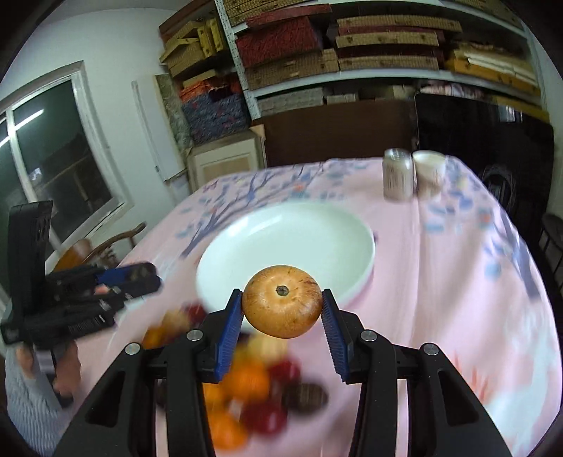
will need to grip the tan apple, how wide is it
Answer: Something like 1.7 inches.
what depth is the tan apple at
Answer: I'd estimate 4.2 inches.
